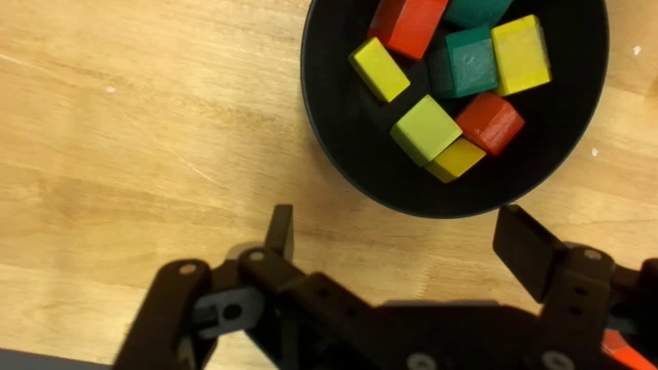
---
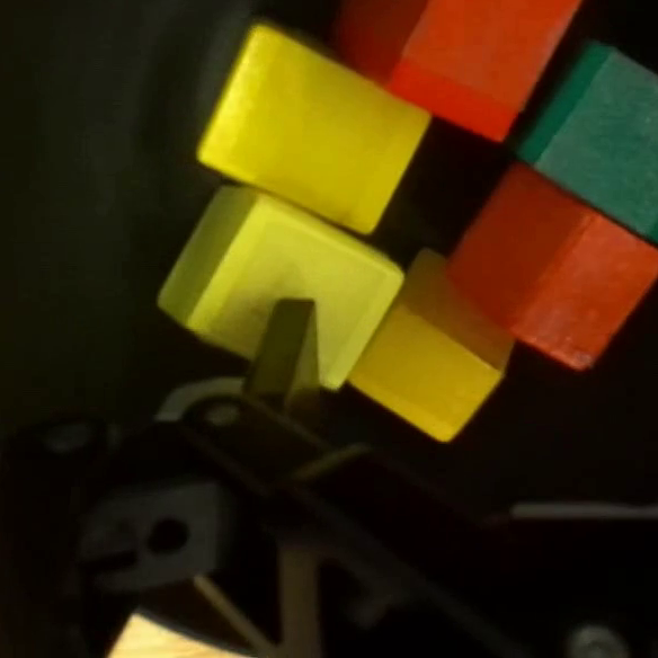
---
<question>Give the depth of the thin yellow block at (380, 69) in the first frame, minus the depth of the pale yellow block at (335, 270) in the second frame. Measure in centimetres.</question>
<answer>8.1 centimeters</answer>
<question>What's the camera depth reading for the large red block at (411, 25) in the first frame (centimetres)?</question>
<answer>About 22.3 centimeters</answer>
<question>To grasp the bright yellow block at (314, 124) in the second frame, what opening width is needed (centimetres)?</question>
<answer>About 3.6 centimeters</answer>
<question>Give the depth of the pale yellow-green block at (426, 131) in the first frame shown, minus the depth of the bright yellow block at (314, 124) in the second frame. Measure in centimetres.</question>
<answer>9.3 centimeters</answer>
